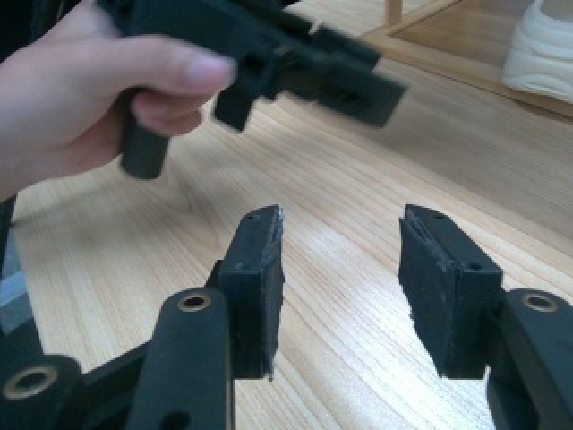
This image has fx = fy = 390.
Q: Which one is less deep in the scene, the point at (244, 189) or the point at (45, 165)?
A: point at (45, 165)
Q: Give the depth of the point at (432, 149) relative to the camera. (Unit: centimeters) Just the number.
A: 25.1
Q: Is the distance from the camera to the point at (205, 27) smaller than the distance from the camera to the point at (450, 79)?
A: Yes
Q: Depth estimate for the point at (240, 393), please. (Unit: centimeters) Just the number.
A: 16.7
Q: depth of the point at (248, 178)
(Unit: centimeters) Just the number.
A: 26.8
